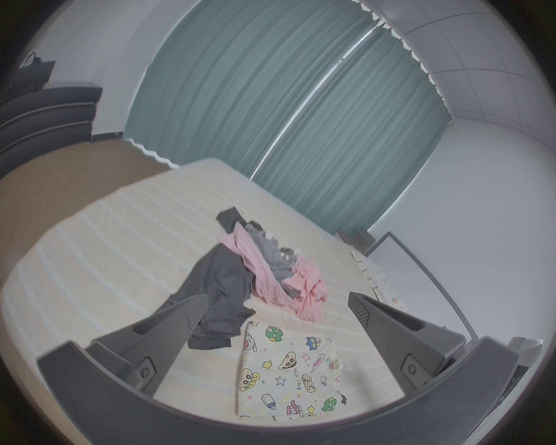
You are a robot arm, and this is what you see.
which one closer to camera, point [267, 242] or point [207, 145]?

point [267, 242]

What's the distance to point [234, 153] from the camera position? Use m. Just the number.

1.37

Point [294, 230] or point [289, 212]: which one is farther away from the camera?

point [289, 212]

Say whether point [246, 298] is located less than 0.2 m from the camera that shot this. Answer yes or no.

no

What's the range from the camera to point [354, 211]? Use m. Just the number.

1.76

